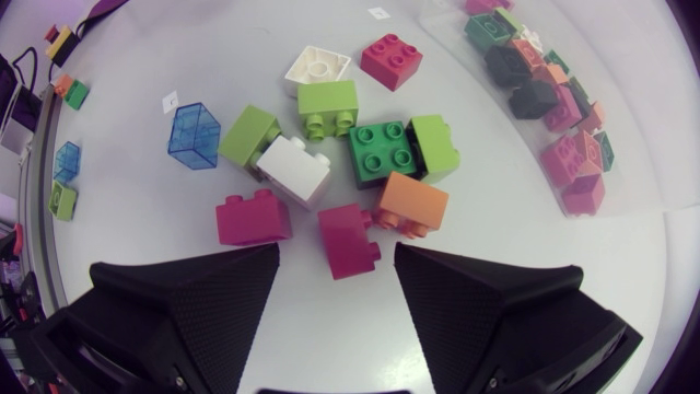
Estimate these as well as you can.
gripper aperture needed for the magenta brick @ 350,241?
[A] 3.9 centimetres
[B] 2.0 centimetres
B
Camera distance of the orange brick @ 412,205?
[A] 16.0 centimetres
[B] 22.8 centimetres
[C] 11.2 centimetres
C
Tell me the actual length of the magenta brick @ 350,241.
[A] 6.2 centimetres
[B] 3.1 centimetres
B
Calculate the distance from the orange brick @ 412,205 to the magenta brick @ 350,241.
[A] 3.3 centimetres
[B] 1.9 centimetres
A
